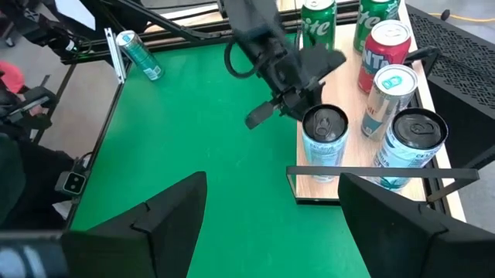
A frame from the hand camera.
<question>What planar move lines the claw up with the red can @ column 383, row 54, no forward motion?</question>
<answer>right 7.7 in, up 1.7 in</answer>
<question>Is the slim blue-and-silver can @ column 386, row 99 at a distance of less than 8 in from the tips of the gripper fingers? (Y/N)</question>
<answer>N</answer>
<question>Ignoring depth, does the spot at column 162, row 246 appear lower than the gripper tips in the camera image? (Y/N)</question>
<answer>Y</answer>
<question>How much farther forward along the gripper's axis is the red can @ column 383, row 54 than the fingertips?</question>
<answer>12.3 in</answer>
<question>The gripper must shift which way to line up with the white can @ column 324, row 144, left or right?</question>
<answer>right</answer>
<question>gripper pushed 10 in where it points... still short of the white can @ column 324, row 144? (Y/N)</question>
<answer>N</answer>
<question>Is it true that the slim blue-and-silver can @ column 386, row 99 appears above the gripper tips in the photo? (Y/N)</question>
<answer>Y</answer>
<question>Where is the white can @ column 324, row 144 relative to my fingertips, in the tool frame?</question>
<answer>right 3.0 in, down 2.1 in, forward 7.0 in</answer>
